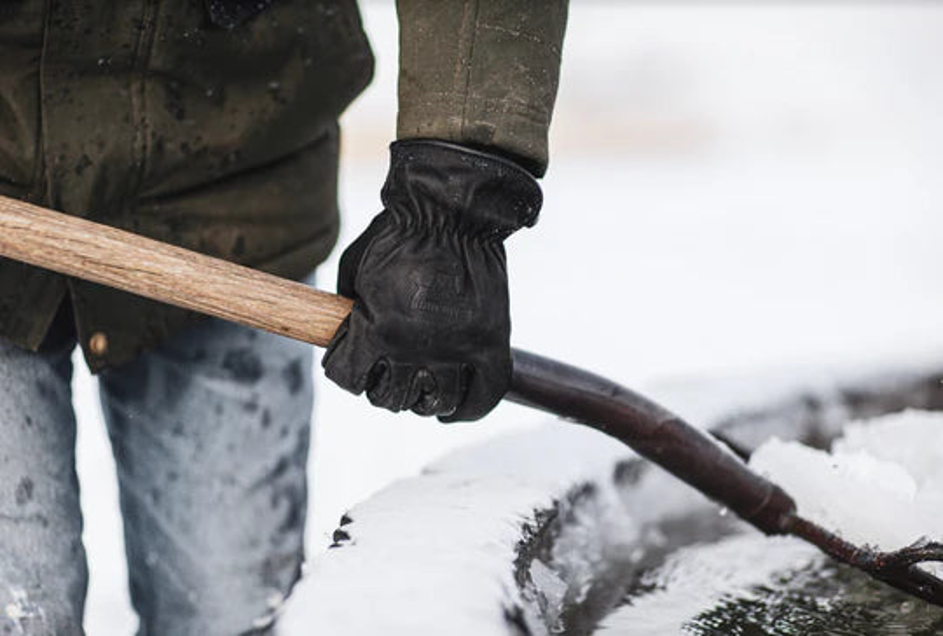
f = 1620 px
The black leather glove at x=435, y=283 lies at roughly one hundred twelve centimetres from the camera.
In camera coordinates, the glove cuff at x=460, y=189 has a depth of one hundred twelve centimetres.
The depth of point x=318, y=194 is one hundred thirty-nine centimetres.
The actual distance between point x=224, y=446 and the glove cuff at x=460, y=189 is close to thirty-seven centimetres.
The z-distance from the camera to point x=224, y=446 is one hundred thirty-six centimetres.
The direct distance between the black leather glove at x=435, y=283 and point x=318, y=194 works out to thirty centimetres.
As far as I can tell, point x=159, y=285 is one hundred fourteen centimetres from the camera.
